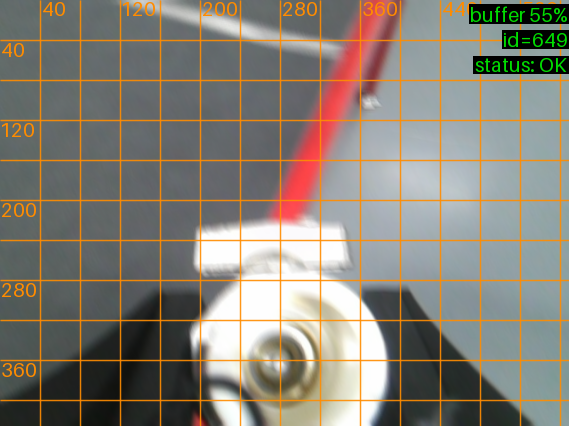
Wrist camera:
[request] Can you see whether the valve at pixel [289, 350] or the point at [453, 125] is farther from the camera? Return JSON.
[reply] {"value": "point at [453, 125]"}
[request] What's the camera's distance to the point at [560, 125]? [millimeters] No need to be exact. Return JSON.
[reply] {"value_mm": 1525}
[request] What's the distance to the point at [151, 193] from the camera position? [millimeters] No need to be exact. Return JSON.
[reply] {"value_mm": 535}
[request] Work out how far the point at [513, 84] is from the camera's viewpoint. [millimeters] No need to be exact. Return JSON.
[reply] {"value_mm": 1622}
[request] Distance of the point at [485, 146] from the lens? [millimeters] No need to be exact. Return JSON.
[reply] {"value_mm": 1488}
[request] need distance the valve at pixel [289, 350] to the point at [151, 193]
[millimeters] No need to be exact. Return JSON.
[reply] {"value_mm": 453}
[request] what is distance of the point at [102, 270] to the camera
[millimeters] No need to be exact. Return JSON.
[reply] {"value_mm": 480}
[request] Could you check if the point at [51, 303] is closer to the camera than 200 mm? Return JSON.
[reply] {"value": false}
